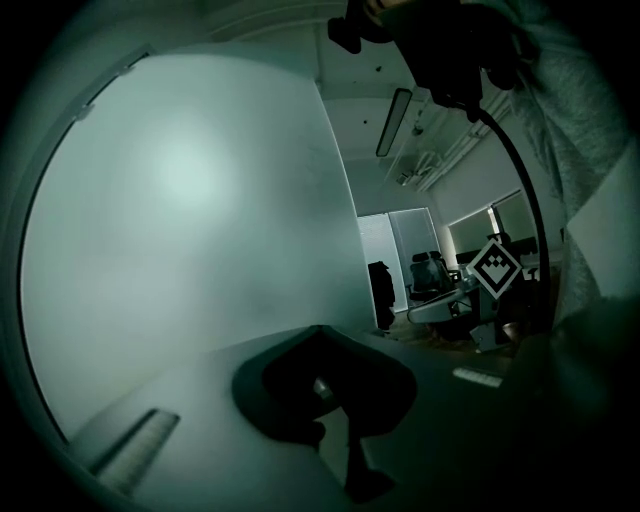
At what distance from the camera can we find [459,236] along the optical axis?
278.4 centimetres

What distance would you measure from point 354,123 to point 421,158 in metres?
1.68

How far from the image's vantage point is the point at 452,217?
9.360ft

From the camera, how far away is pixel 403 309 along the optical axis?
9.590 feet

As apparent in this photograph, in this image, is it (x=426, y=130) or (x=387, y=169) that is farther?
(x=387, y=169)

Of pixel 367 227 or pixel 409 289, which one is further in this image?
pixel 367 227

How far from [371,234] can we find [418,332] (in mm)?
2165

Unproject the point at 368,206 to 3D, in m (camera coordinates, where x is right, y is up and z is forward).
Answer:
(1.125, 1.081, 3.332)

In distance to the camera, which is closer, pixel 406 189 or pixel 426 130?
pixel 426 130

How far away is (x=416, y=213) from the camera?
10.684 feet

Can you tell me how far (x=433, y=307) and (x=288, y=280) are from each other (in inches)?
9.54

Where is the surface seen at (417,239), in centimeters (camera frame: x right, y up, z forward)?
(226.8, 31.1, 314.9)

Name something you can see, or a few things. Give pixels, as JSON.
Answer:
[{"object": "frosted pane", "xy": [191, 201]}]

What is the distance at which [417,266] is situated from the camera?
2726 mm

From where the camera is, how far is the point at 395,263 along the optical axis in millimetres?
3138

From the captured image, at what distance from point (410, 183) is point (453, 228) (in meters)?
1.56

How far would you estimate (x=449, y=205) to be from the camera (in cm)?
286.2

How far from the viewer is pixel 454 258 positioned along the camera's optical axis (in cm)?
292.6
